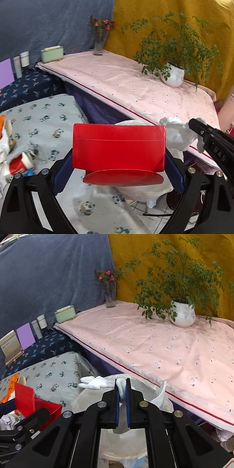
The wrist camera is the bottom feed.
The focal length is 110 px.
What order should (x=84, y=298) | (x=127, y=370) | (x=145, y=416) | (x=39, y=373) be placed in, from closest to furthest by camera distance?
(x=145, y=416), (x=127, y=370), (x=39, y=373), (x=84, y=298)

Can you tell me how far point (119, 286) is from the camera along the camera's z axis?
1.017m

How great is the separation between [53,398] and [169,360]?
0.407 metres

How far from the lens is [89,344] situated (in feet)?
1.618

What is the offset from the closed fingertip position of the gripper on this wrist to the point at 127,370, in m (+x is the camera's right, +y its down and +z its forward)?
(0.026, 0.020, 0.222)

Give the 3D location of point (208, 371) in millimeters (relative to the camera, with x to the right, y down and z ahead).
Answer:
(289, 63, 260)

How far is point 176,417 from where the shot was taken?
5.8cm

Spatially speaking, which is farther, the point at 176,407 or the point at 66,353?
the point at 66,353

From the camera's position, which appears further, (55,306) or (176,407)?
(55,306)

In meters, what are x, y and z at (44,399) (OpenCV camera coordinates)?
(-0.257, 0.166, 0.304)

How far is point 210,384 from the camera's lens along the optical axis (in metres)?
0.222

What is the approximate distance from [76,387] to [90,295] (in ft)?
3.379

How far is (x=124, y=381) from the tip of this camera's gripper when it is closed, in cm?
1.8

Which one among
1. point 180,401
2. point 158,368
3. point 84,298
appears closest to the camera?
point 180,401

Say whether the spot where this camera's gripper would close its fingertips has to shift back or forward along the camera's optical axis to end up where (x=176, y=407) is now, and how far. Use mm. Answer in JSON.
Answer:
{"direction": "forward", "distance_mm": 110}

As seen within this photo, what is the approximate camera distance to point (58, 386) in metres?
0.352

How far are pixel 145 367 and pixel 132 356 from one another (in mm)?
67

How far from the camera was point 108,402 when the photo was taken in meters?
0.084

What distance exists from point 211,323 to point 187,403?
23.91 inches

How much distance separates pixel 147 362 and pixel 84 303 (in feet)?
3.371

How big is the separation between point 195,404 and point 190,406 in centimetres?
1.4

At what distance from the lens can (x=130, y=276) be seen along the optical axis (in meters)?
0.840

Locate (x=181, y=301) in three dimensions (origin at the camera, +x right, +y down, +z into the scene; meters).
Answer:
(0.349, -0.278, 0.497)

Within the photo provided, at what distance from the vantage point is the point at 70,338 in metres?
0.829

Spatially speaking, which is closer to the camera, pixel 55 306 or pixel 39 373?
pixel 39 373

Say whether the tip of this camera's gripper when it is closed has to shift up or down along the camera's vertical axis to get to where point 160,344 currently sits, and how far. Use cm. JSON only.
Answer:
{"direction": "up", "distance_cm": 6.8}

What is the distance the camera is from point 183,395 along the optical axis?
223 millimetres
